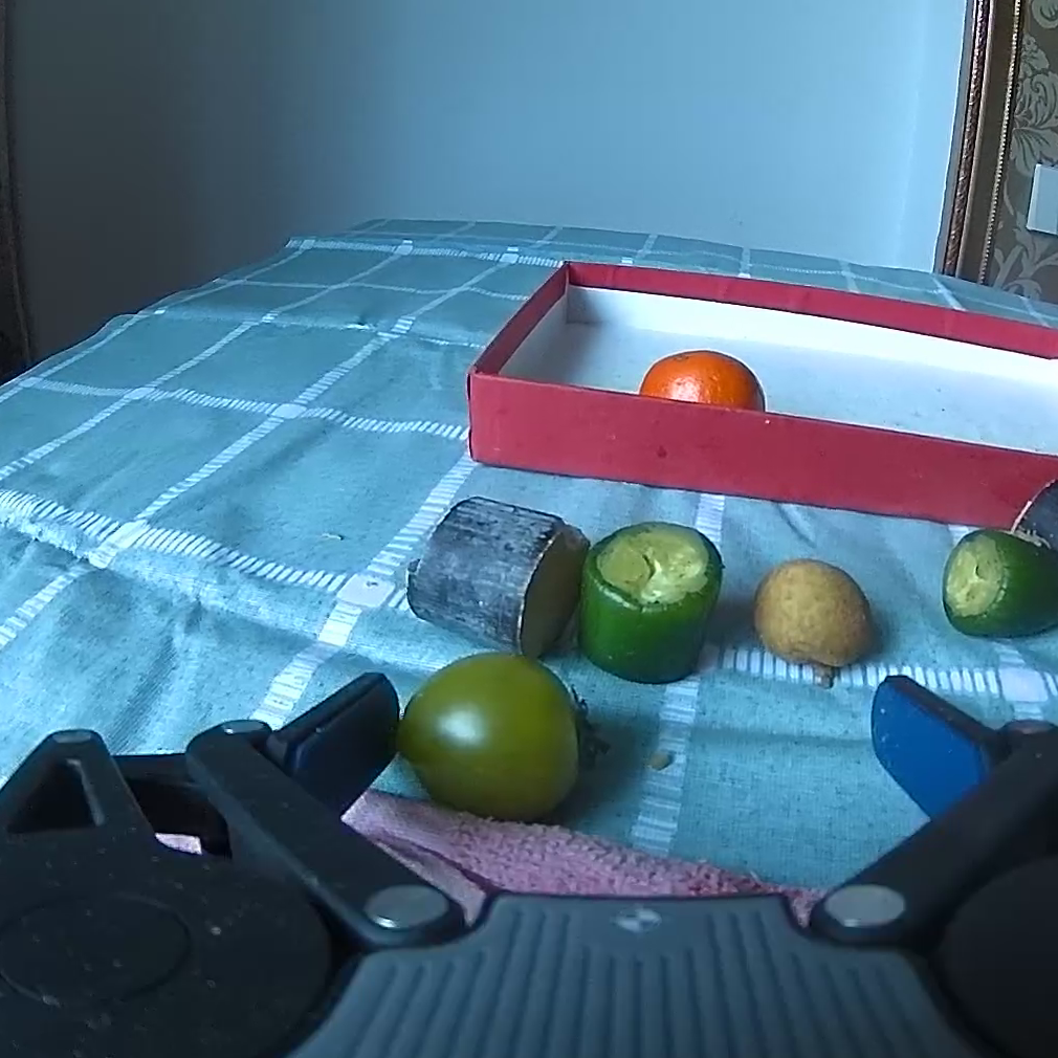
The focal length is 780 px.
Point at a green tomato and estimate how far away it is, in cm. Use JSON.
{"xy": [488, 734], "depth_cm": 13.1}
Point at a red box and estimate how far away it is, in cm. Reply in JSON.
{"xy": [872, 384], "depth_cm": 38.1}
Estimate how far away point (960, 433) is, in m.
0.342
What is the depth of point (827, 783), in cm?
15.9
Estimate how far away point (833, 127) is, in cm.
87.5
